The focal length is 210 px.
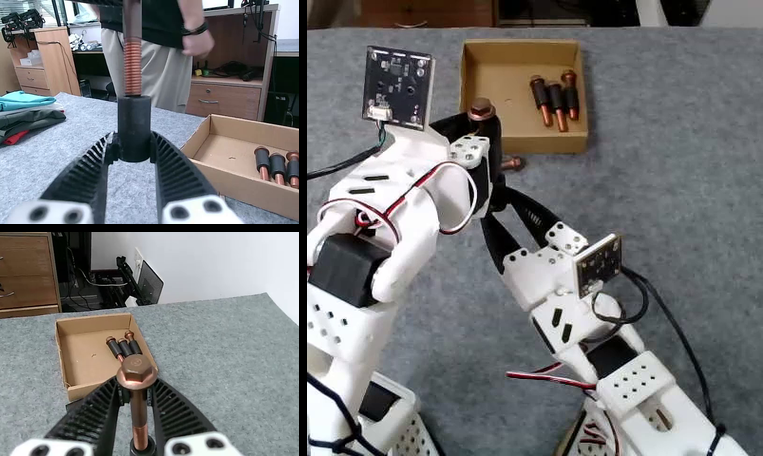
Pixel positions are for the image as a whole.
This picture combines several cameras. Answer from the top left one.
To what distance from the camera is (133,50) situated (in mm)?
123

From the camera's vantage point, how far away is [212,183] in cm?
27.3

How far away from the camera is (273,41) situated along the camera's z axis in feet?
3.553

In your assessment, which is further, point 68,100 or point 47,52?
point 47,52

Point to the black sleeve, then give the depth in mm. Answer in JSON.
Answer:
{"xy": [133, 126], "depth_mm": 121}

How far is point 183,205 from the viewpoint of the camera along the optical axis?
0.077 metres

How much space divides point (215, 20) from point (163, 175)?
138.2cm

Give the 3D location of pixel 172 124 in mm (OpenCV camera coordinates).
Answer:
(55, 34, 462)

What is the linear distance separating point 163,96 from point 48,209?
594 millimetres

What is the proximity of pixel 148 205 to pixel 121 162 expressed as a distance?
0.100m

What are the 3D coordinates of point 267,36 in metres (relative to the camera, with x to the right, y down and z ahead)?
(0.631, -0.377, 1.111)

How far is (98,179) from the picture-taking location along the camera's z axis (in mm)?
93

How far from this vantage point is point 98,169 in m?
0.098

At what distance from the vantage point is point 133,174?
32.3 centimetres

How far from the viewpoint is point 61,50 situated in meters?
1.817

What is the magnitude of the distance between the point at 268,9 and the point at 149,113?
1198 mm

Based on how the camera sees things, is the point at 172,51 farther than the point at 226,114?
No

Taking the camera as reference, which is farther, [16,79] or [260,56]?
[16,79]
